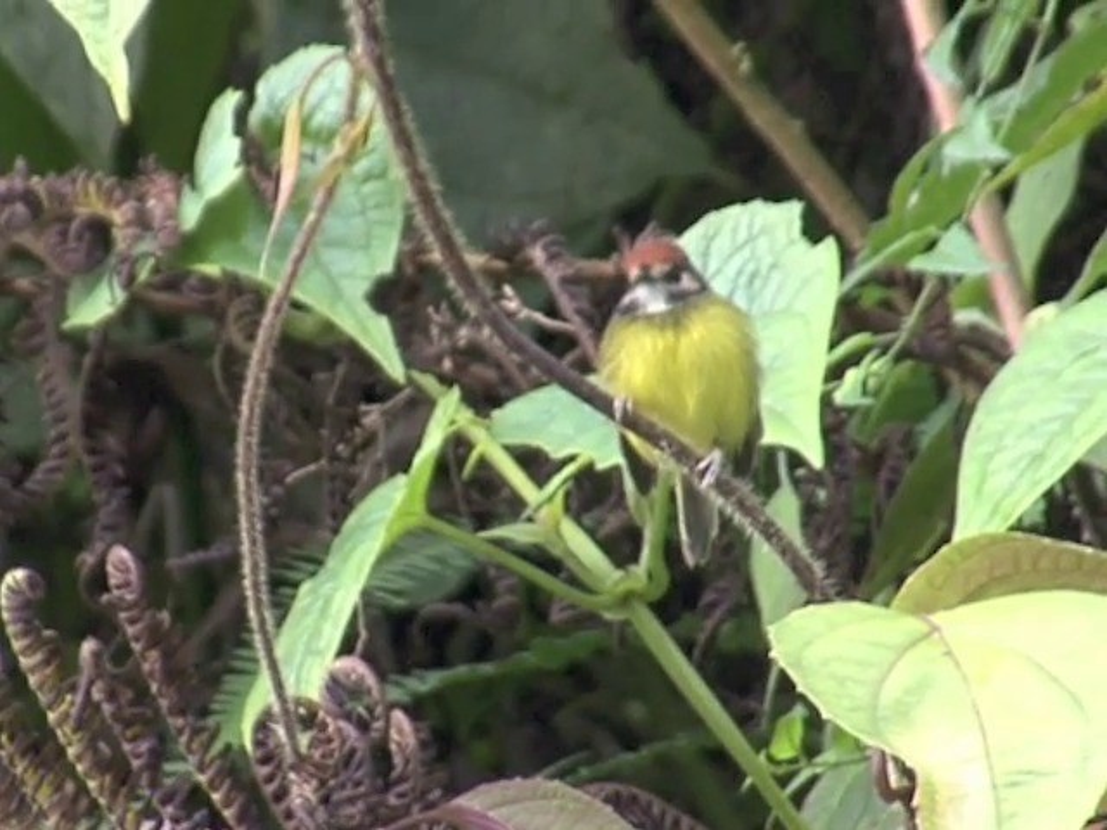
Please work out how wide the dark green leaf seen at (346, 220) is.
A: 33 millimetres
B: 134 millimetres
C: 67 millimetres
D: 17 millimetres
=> C
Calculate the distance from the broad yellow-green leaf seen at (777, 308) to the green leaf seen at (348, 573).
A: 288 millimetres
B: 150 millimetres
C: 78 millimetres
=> B
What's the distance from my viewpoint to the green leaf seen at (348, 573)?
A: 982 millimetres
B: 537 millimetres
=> A
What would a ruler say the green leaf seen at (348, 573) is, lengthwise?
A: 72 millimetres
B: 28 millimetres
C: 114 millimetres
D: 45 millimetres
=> C
